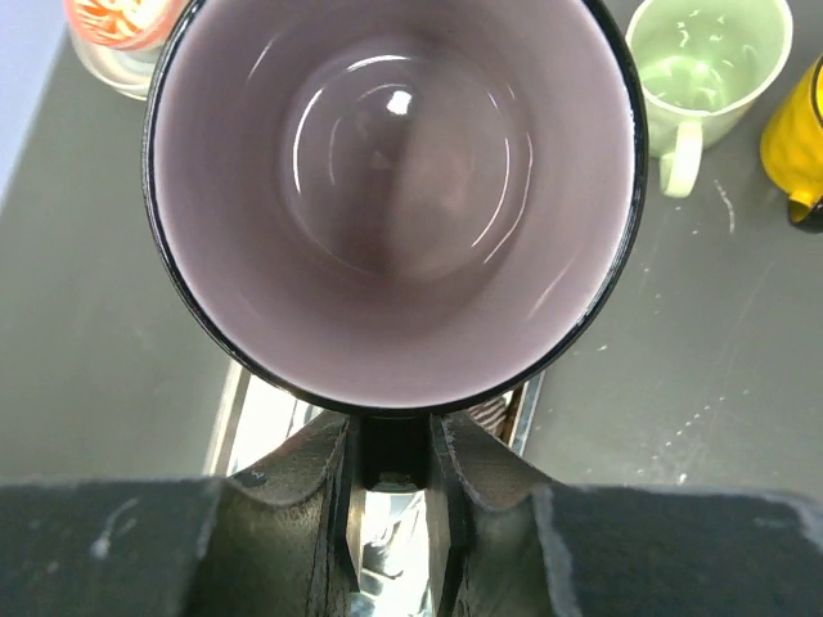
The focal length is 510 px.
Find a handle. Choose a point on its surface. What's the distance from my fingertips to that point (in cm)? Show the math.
Where the fingertips would meet: pixel (398, 381), depth ≈ 14.9 cm
Handle: pixel (678, 163), depth ≈ 29.8 cm
Ahead = object depth - fingertip depth = 29.8 - 14.9 = 14.9 cm
Right of the fingertips ≈ 16.3 cm
Down from the fingertips ≈ -10.9 cm
Total distance = √(ahead² + right² + down²) = √(14.9² + 16.3² + (-10.9)²) = 24.6 cm
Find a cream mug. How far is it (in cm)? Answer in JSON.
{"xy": [707, 54], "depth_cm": 33.7}
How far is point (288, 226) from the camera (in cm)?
12.4
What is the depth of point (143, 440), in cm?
47.6
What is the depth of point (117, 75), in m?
0.492
